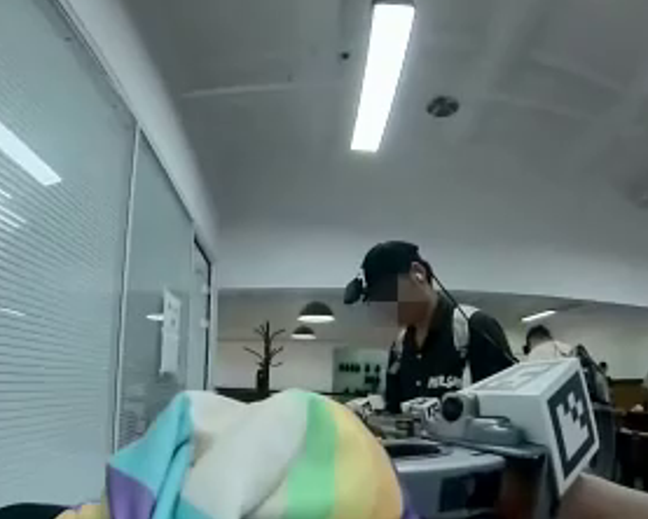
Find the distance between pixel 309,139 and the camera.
It's about 348.5 cm away.

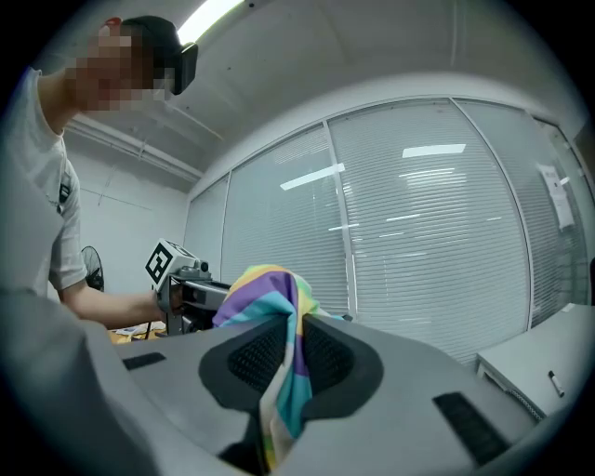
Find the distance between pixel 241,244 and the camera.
It's about 103.6 cm away.

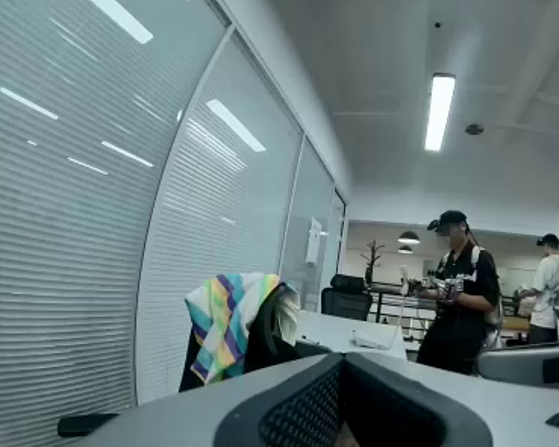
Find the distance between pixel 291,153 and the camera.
It's about 180.0 cm away.

